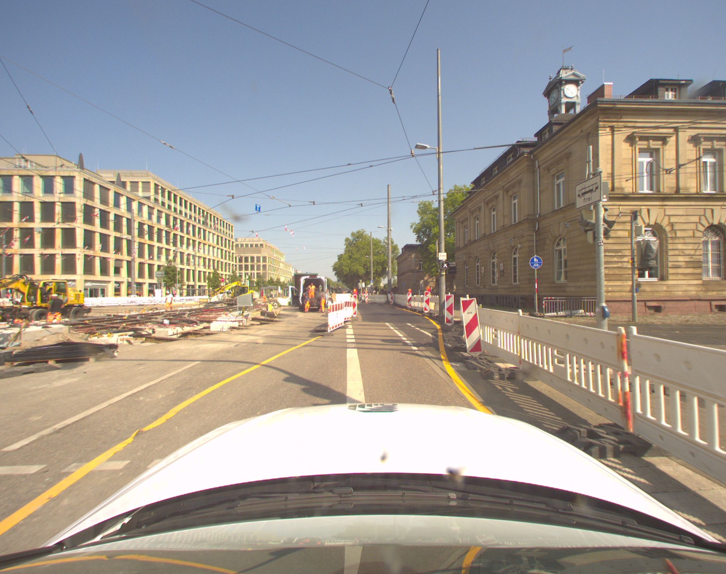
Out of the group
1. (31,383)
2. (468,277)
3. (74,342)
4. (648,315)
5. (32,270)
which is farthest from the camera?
(32,270)

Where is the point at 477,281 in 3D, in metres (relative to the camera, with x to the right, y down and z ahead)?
(11.10, -0.54, 28.98)

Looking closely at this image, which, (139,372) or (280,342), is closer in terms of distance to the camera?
(139,372)

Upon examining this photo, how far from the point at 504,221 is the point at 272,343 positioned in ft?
69.3

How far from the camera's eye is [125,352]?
760cm

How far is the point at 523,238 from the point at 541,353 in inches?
735

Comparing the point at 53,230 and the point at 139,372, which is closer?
the point at 139,372

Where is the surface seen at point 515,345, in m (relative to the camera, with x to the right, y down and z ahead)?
(2.67, 1.02, 5.22)

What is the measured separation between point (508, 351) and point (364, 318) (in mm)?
10475

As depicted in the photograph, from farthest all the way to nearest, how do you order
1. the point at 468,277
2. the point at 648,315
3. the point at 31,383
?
the point at 468,277
the point at 648,315
the point at 31,383

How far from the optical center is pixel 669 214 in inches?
579

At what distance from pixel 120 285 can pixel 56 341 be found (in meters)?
55.7

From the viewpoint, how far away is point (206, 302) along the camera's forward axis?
43.8 m

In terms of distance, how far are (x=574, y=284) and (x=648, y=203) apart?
16.2 feet

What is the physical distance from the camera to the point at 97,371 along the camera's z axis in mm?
5741

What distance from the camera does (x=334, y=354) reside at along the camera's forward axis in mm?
6877

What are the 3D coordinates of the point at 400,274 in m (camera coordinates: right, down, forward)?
(9.22, -2.93, 73.38)

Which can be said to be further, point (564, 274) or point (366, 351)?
point (564, 274)

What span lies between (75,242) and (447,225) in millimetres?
57242

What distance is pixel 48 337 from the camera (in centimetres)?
803

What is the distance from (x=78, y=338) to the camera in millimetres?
8593

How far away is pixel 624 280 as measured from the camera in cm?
1462

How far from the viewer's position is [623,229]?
14604 mm
